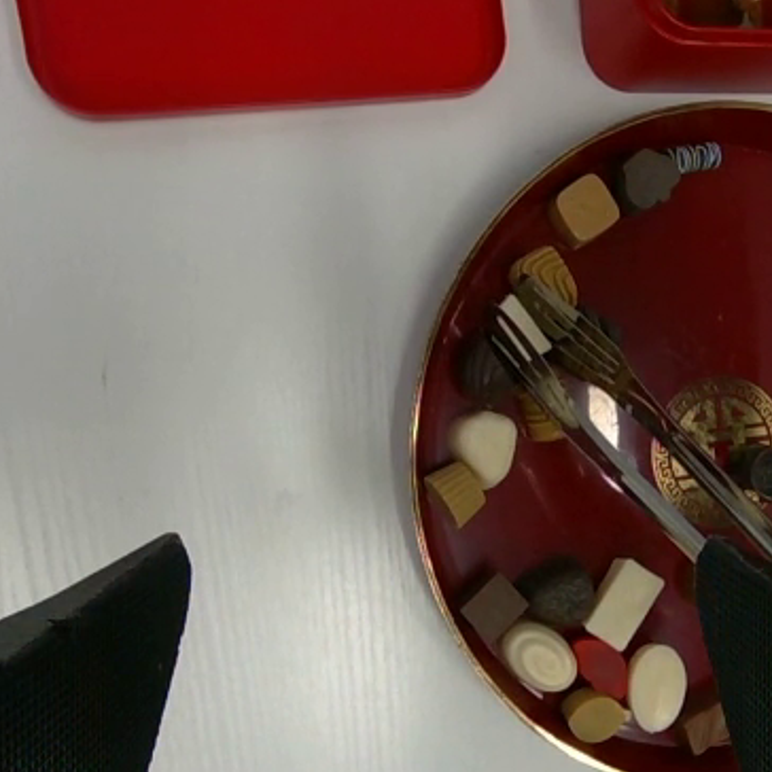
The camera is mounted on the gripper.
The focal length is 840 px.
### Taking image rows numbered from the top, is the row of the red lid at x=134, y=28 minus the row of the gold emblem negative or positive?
negative

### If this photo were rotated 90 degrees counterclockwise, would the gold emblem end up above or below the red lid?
above

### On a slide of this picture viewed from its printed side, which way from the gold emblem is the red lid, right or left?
left

